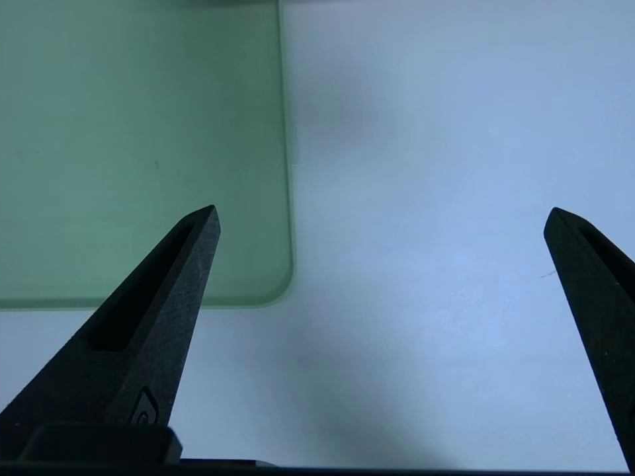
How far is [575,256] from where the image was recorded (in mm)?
101

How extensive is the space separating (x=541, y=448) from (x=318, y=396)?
0.190 meters

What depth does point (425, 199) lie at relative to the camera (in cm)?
32.5

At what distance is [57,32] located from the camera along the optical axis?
0.339 m

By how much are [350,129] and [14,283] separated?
1.015ft

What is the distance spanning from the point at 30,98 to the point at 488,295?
0.391 meters

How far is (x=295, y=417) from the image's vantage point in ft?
1.193

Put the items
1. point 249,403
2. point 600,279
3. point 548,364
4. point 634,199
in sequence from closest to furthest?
point 600,279 → point 634,199 → point 548,364 → point 249,403

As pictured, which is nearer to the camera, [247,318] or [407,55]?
[407,55]

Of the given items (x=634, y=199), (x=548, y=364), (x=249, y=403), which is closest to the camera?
(x=634, y=199)

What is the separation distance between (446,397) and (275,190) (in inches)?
8.55

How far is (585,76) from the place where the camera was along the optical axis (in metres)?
0.299

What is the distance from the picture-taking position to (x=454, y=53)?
1.011 feet

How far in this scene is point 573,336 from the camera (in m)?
0.325

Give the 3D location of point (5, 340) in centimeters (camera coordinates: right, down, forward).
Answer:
(-27.0, 8.9, 38.5)

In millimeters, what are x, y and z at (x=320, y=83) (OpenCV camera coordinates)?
(3, -116, 323)

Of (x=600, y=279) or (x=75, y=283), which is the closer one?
(x=600, y=279)

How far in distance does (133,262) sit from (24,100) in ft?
0.495

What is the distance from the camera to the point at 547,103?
305 mm

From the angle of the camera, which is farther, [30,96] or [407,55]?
[30,96]

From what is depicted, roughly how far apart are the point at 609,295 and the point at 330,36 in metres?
0.287

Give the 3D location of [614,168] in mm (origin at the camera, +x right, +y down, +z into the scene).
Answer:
(221, -52, 305)

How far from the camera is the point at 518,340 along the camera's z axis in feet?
1.084
